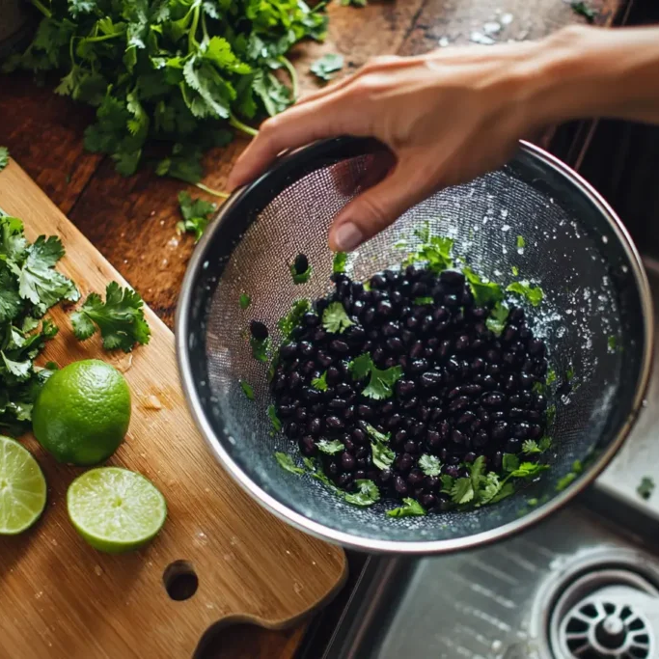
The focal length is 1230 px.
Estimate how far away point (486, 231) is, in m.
0.647
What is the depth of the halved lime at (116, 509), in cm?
65.7
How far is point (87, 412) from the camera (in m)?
0.653
